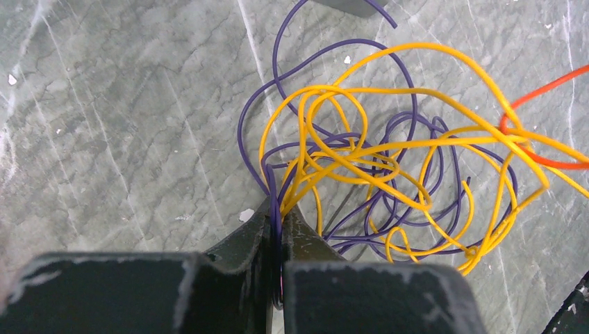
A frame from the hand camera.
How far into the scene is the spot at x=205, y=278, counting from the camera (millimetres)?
Estimated at 38 millimetres.
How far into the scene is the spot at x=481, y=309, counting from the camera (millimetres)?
Estimated at 204 millimetres.
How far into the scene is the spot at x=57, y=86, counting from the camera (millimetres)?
Estimated at 122 millimetres.
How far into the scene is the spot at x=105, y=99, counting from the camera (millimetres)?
Estimated at 128 millimetres.
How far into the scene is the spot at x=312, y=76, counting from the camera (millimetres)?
Estimated at 156 millimetres.
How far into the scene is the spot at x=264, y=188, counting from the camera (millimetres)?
Estimated at 151 millimetres.
